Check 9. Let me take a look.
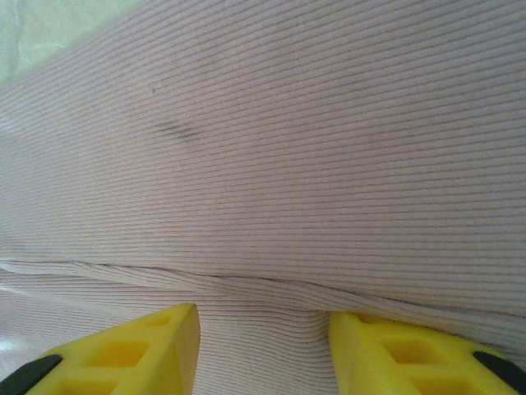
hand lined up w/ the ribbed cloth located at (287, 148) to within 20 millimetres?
No

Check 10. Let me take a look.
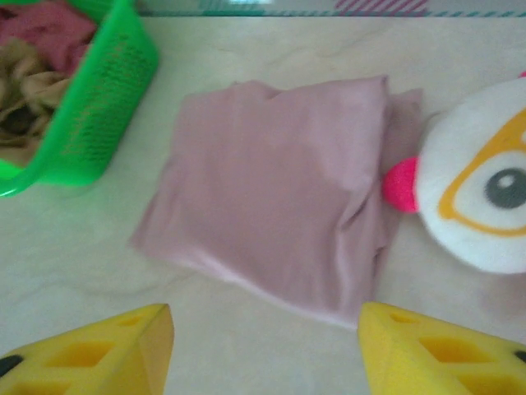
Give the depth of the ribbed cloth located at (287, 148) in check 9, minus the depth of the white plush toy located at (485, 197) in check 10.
-92 millimetres

